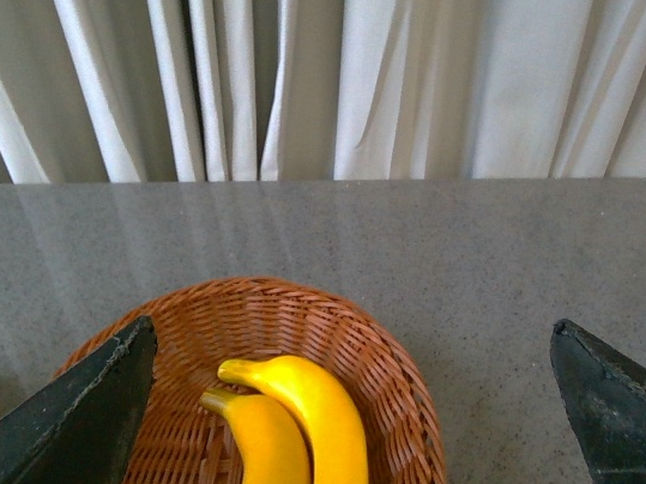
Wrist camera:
the banana at x=296, y=381 left-right relation to gripper - left
the banana at x=296, y=381 distance along gripper axis - 14.5 cm
fingertips to the wicker basket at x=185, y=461 - 26.3 cm
